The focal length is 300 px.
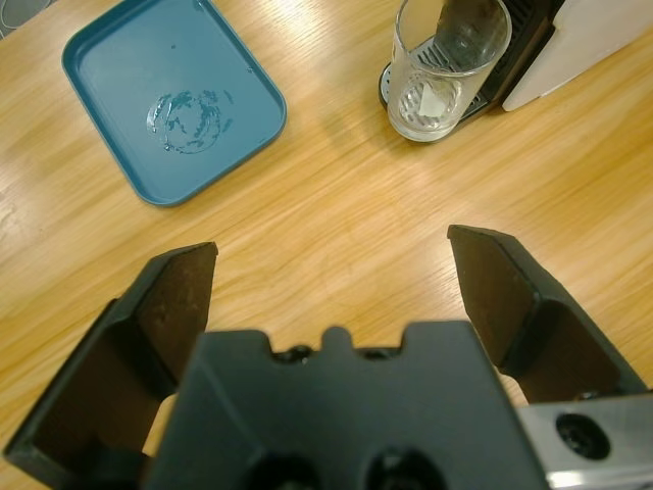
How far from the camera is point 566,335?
0.070 m

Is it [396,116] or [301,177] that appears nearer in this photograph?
[396,116]

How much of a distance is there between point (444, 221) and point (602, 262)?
14.4 centimetres

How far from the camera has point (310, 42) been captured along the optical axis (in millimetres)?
313

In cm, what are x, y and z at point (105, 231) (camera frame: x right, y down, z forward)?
(-22.4, -3.3, 29.7)

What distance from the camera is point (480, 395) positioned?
0.151ft

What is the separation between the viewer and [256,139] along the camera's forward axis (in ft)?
0.984

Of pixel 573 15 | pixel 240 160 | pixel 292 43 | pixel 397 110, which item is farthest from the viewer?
pixel 292 43

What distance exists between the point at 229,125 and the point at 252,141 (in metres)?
0.031

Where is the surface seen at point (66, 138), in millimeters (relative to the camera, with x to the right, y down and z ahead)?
(-280, -133, 312)

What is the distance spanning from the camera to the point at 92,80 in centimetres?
31.9

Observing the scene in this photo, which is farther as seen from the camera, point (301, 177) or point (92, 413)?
point (301, 177)

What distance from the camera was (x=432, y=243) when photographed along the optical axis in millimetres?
280

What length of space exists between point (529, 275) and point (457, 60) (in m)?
0.261

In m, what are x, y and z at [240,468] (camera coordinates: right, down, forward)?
(-0.012, 0.027, 0.039)

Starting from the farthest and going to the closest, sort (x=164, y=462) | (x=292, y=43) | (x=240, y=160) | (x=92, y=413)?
1. (x=292, y=43)
2. (x=240, y=160)
3. (x=92, y=413)
4. (x=164, y=462)

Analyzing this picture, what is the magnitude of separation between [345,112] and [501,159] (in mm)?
156

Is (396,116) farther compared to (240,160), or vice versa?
(240,160)

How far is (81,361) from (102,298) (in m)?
0.284

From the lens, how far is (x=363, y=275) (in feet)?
0.918

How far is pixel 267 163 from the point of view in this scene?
29.8cm

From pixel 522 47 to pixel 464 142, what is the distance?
0.090 meters

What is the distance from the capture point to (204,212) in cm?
29.5
